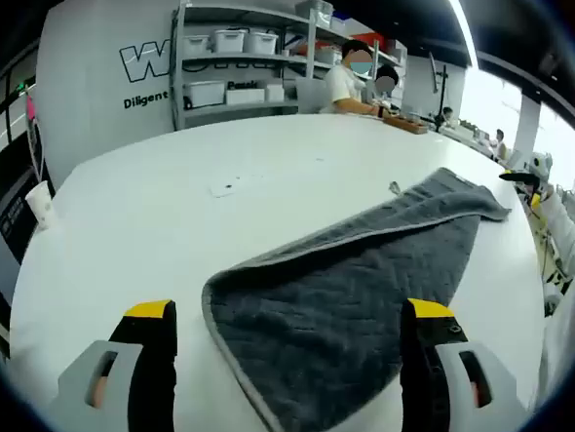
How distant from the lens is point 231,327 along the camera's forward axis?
144 millimetres

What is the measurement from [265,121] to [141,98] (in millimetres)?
1887

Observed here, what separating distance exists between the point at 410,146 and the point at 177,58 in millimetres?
1864

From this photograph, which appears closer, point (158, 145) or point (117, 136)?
point (158, 145)

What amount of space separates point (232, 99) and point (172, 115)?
74.4 centimetres

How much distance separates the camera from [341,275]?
0.191 m

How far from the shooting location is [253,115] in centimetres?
252.0

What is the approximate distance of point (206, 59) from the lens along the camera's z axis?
168.4 cm

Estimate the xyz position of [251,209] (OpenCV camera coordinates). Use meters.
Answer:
(-0.050, -0.010, 0.291)

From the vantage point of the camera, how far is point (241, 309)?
156 millimetres

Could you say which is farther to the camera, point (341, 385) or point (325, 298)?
point (325, 298)

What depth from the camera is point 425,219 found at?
265mm

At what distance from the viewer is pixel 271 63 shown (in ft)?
7.547

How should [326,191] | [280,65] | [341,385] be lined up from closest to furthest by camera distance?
[341,385] → [326,191] → [280,65]

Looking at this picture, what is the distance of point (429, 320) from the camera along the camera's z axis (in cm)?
7.0

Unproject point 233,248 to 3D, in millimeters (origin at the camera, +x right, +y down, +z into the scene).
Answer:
(-61, 36, 226)

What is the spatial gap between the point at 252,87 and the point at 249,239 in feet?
9.170

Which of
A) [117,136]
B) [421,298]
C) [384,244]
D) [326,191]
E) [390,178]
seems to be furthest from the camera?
[117,136]

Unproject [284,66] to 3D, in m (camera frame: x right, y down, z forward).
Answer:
(-0.046, -2.109, 2.376)

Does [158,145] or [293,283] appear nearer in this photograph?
[293,283]

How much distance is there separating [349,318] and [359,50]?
1.681 meters

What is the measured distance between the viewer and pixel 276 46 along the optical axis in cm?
216.5

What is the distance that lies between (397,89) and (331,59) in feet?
8.347
